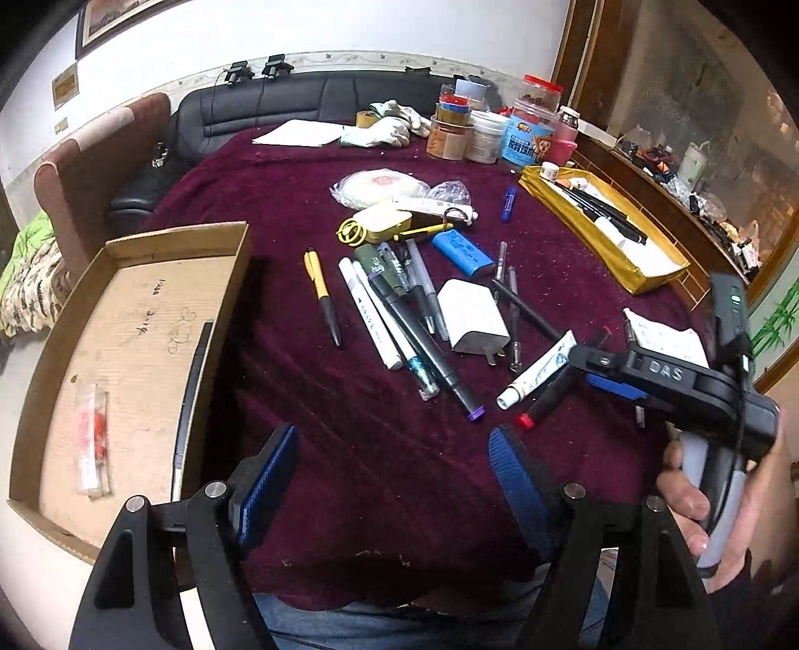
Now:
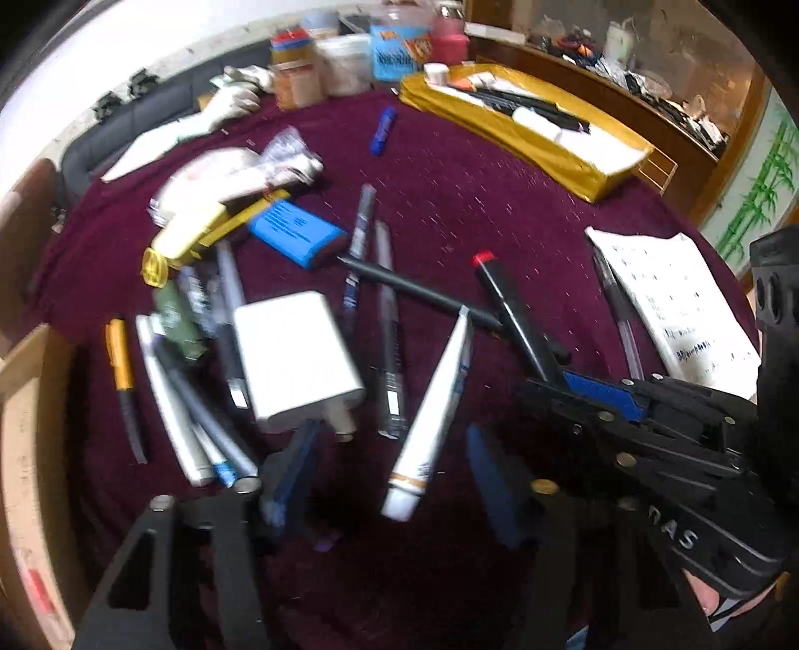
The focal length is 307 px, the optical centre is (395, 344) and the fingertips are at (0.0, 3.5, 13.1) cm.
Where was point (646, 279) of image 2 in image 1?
[655, 347]
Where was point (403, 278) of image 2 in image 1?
[523, 302]
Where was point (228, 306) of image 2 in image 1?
[419, 276]
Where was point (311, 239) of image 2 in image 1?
[479, 261]
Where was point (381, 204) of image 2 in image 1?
[509, 255]
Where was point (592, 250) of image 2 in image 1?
[624, 320]
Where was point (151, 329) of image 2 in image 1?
[353, 268]
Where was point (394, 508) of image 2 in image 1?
[508, 398]
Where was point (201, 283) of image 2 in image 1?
[396, 256]
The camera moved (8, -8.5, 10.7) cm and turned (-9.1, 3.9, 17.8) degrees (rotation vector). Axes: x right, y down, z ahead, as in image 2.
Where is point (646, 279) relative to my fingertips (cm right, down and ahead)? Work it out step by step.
Same point in image 1: (655, 347)
Lens distortion: too large to triangulate
Estimated depth ~ 18.6 cm
Right of the camera ~ 20.7 cm
Down from the camera ~ -5.4 cm
From the fingertips = (right, down, depth) - fingertips = (20.7, -5.4, 18.6) - (0.0, 3.5, 13.1) = (20.7, -8.9, 5.5) cm
Would closing now pinch that exact spot? no
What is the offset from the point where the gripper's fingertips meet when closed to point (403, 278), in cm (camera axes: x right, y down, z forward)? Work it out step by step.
Same point in image 1: (523, 302)
Lens distortion: too large to triangulate
Estimated depth ~ 17.5 cm
Right of the camera = (x - centre x) * depth / focal length = (403 - 395) * 17.5 / 307 = 0.5 cm
Down from the camera = (y - centre y) * depth / focal length = (278 - 344) * 17.5 / 307 = -3.8 cm
From the fingertips = (right, down, depth) - fingertips = (0.5, -3.8, 17.5) - (0.0, 3.5, 13.1) = (0.5, -7.3, 4.4) cm
Would closing now pinch that exact spot? no
